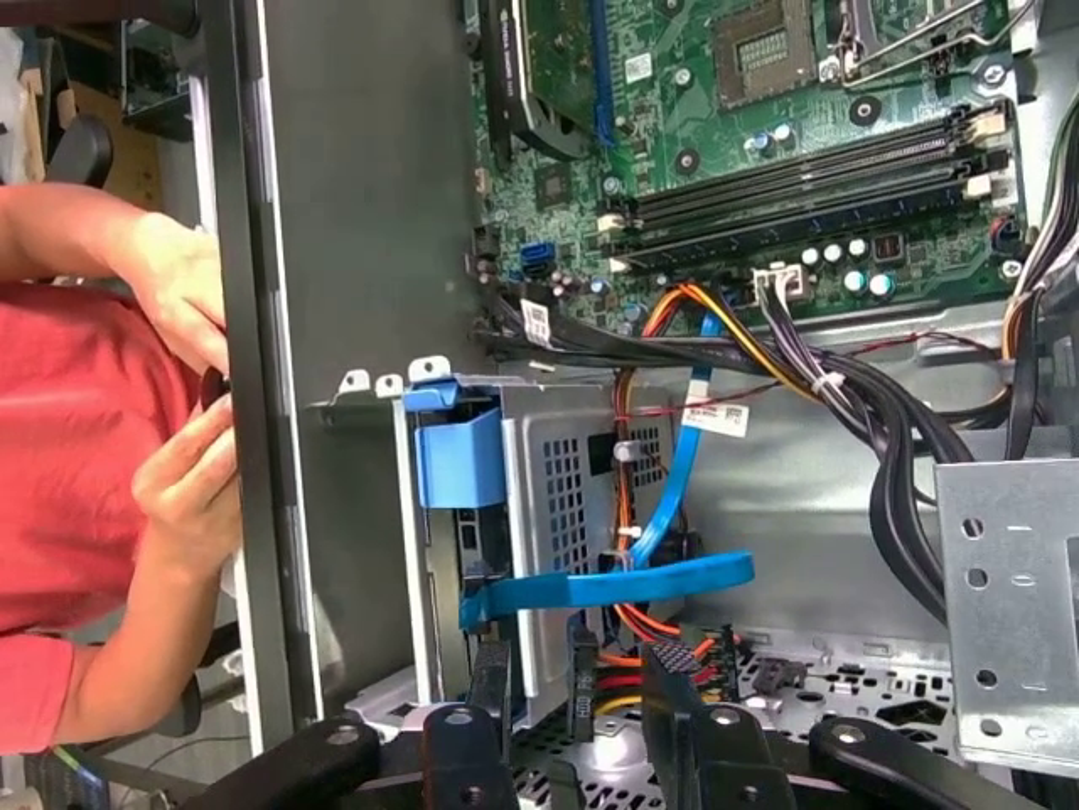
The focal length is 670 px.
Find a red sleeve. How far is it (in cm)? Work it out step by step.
Pixel: (36, 662)
Opposite edges: (37, 637), (37, 751)
Size in pixels = 751 - 637 = 114 px
Real size: about 9.8 cm
Depth = focal length * real size / size in pixels = 670 * 9.8 / 114 = 57.6 cm
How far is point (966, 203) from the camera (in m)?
0.252
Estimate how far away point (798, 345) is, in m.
0.236
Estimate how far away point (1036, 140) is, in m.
0.246
